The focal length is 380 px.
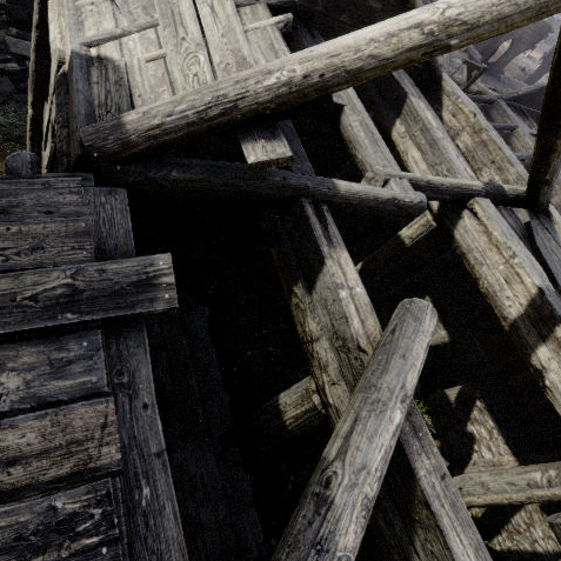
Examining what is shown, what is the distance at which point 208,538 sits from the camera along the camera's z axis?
4.96 metres

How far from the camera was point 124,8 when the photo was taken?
177 inches

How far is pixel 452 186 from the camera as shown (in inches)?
270

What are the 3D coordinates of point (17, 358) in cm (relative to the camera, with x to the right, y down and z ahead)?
(-179, 52, 238)

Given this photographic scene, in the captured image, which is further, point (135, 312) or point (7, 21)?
point (7, 21)

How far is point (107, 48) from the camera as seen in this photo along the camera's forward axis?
14.0 ft

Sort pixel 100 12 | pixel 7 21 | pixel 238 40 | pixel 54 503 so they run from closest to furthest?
pixel 54 503 → pixel 238 40 → pixel 100 12 → pixel 7 21

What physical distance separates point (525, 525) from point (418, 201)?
820 centimetres

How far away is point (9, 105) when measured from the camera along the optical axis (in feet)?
32.6

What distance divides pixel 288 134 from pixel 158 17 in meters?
2.10

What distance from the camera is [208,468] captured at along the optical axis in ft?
17.7

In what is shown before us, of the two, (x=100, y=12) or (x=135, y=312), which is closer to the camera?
(x=135, y=312)

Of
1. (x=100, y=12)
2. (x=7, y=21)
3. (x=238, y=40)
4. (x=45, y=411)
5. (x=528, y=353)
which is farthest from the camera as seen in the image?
(x=7, y=21)

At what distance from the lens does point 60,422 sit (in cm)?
229

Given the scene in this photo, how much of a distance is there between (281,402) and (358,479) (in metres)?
2.30

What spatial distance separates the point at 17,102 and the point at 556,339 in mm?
13836

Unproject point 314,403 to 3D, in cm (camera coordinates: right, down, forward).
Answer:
(36, 140, 436)

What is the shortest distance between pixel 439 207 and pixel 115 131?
20.2 feet

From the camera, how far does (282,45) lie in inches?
167

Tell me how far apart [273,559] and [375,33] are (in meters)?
4.22

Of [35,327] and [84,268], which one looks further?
[84,268]

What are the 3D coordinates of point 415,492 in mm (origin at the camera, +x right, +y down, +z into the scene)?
(1151, 1839, 3440)

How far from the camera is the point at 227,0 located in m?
4.38
